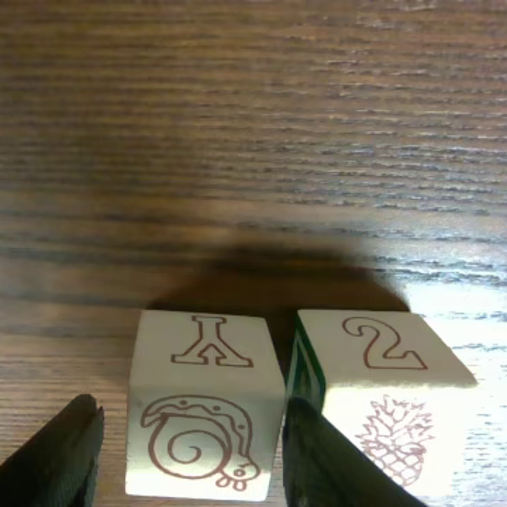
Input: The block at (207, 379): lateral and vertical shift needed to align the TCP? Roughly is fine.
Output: Translate 0 cm right and 1 cm up.
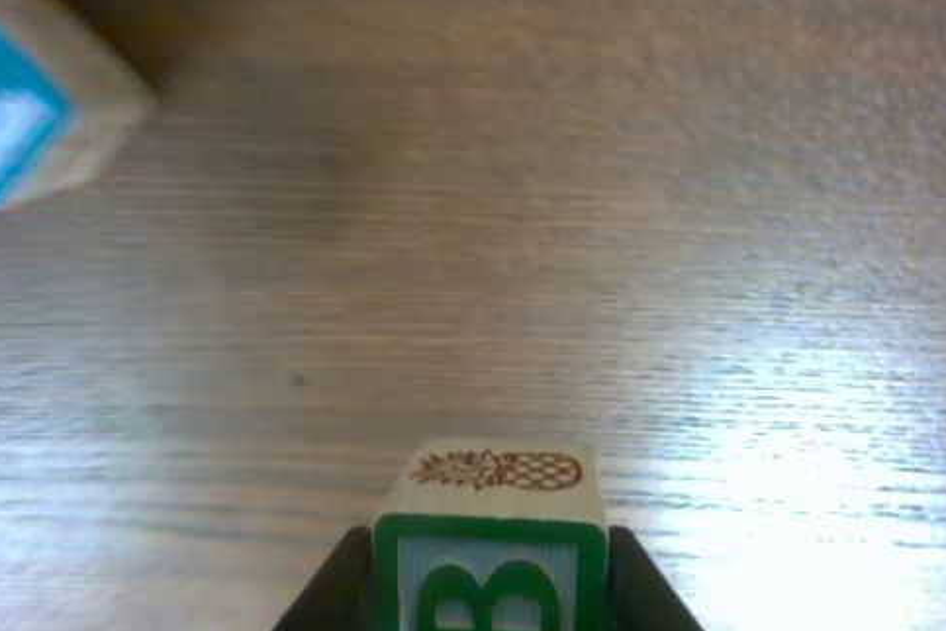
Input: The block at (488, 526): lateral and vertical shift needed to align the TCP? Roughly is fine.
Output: Translate 0 cm right and 2 cm up.
